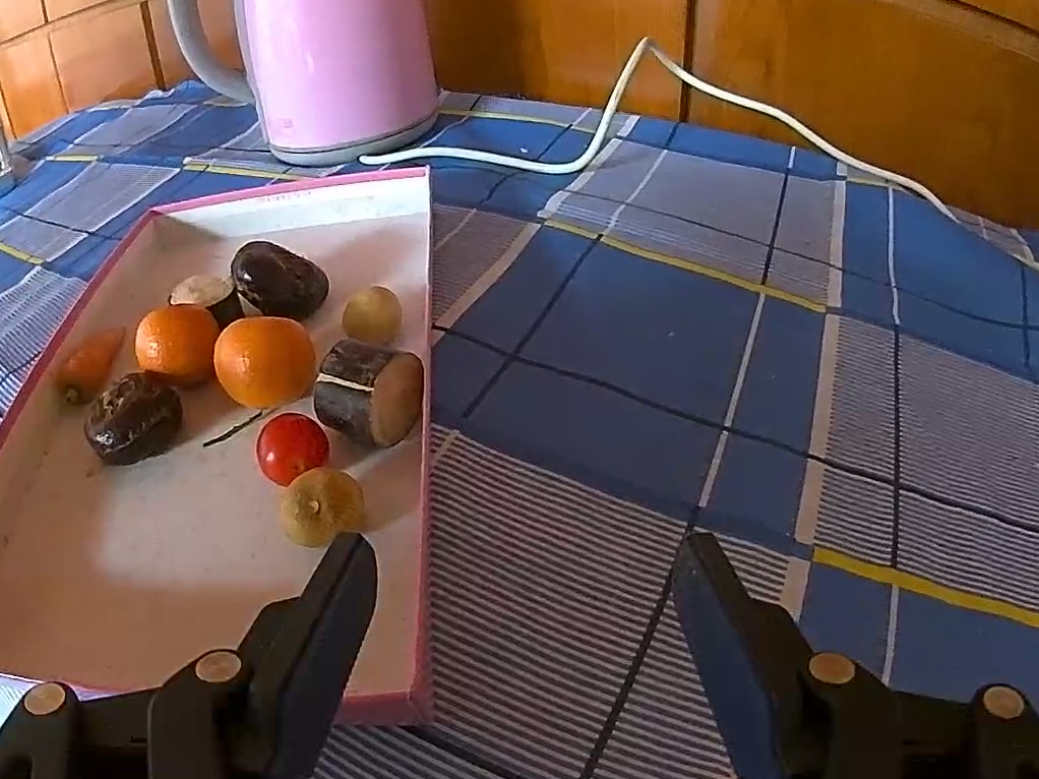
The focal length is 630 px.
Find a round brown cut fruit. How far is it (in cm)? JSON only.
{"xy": [370, 388], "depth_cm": 20.2}
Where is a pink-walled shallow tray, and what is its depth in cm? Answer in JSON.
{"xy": [99, 578], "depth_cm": 17.7}
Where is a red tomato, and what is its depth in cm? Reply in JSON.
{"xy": [291, 444], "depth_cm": 19.9}
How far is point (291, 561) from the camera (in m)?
0.187
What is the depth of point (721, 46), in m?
0.440
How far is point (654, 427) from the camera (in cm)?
24.1
